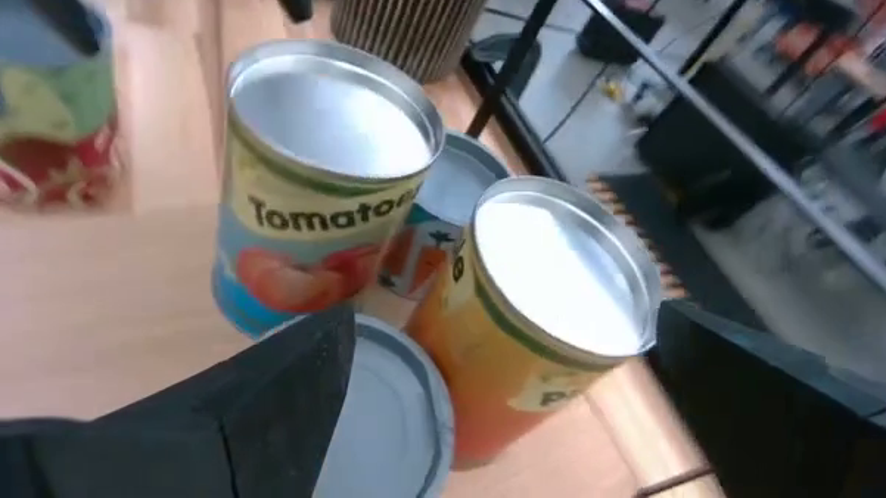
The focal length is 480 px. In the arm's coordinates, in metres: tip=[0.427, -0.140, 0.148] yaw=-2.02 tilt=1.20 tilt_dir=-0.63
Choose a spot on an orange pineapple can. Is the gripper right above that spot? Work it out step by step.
Orange pineapple can: at (535, 314)
Spot straight below the gripper: (425, 421)
Error right in the image ≈ 0.015 m
Error up in the image ≈ 0.014 m
Image right, in the arm's axes = (cos(yaw), sin(yaw)) = (cos(-2.02), sin(-2.02)) = (-0.434, -0.901)
Image up, in the arm's axes = (-sin(yaw), cos(yaw)) = (0.901, -0.434)
Move = error right * image right + error up * image up = 0.015 * (-0.434, -0.901) + 0.014 * (0.901, -0.434) = (0.006, -0.020) m
Target = tip + move = (0.427, -0.140) + (0.006, -0.020) = (0.433, -0.160) m
Distance to move = sqrt(0.006^2 + (-0.020)^2) = 0.021 m
Lined up (within 0.02 m)? 0.021 >= 0.02, so no
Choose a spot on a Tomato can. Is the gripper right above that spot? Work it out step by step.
Tomato can: at (332, 120)
Spot straight below the gripper: (425, 421)
Error right in the image ≈ -0.054 m
Error up in the image ≈ 0.065 m
Image right, in the arm's axes = (cos(yaw), sin(yaw)) = (cos(-2.02), sin(-2.02)) = (-0.434, -0.901)
Image up, in the arm's axes = (-sin(yaw), cos(yaw)) = (0.901, -0.434)
Move = error right * image right + error up * image up = -0.054 * (-0.434, -0.901) + 0.065 * (0.901, -0.434) = (0.082, 0.020) m
Target = tip + move = (0.427, -0.140) + (0.082, 0.020) = (0.509, -0.120) m
Distance to move = sqrt(0.082^2 + 0.020^2) = 0.084 m
Lined up (within 0.02 m)? 0.084 >= 0.02, so no
